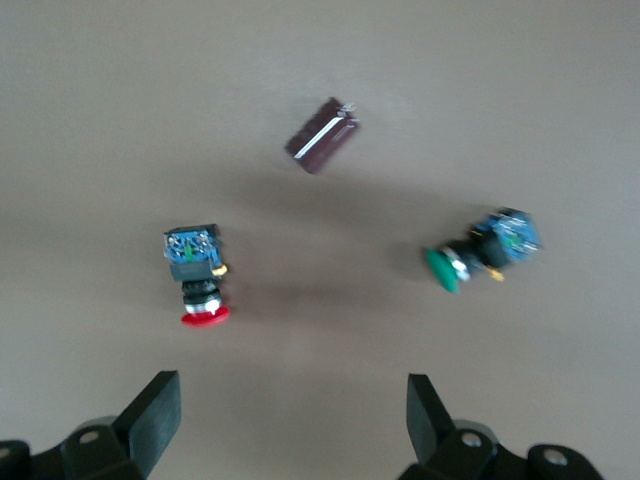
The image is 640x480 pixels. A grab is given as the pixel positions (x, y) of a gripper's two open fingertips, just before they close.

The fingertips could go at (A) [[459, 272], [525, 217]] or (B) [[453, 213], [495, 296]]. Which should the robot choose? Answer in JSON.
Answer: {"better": "B", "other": "finger_hits_object"}

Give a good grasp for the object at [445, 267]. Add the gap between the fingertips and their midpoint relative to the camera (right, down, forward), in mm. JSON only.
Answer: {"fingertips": [[462, 218], [497, 285]], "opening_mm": 65, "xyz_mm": [127, 9, 311]}

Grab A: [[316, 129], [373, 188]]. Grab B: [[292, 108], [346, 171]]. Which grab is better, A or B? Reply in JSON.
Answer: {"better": "B", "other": "finger_hits_object"}

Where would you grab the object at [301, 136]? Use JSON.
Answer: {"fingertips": [[297, 111], [346, 161]]}

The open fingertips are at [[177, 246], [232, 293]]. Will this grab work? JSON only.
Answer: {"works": false, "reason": "finger_hits_object"}

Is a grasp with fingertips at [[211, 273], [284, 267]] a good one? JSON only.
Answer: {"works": false, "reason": "finger_hits_object"}

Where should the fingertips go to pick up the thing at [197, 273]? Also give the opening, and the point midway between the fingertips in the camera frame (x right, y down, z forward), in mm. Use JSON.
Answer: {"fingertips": [[156, 277], [255, 269]], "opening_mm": 83, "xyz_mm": [-96, 26, 318]}

